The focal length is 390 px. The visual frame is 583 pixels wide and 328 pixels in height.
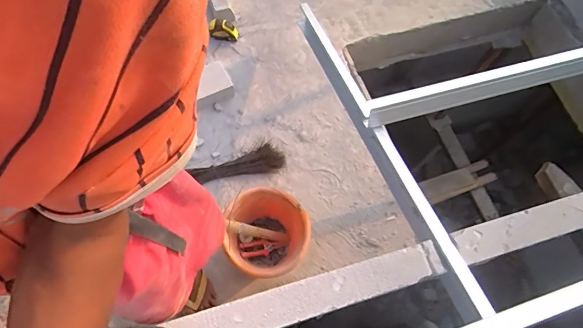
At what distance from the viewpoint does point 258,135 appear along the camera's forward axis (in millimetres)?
1386

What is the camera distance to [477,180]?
2600mm

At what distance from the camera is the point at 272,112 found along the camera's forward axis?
4.703 ft

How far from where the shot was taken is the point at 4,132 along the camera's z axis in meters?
0.168

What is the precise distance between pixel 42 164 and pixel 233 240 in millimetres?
965

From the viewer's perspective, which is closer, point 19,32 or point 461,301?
point 19,32

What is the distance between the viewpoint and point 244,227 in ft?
3.659

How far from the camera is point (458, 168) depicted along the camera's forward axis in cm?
269.0

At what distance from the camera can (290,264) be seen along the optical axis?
1.101m

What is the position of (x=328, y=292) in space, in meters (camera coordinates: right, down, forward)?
(0.076, 0.262, 0.799)

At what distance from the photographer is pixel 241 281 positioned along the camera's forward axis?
3.848 feet

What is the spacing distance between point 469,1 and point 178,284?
66.65 inches

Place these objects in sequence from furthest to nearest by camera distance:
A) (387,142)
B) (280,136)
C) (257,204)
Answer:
(280,136)
(257,204)
(387,142)

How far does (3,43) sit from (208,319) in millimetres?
718

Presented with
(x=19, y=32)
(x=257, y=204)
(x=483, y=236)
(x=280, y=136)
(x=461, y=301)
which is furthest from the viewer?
(x=280, y=136)

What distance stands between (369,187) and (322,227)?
8.72 inches

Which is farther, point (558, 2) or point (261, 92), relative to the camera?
point (558, 2)

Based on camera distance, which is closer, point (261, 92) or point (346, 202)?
point (346, 202)

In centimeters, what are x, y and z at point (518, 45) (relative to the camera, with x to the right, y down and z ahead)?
(108.3, -56.3, 186.6)

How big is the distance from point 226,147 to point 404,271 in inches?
30.88

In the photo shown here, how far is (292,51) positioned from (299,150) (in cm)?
44.0

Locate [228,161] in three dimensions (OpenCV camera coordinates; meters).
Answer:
(-0.219, -0.010, 1.360)

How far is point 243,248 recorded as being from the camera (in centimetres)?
115.4
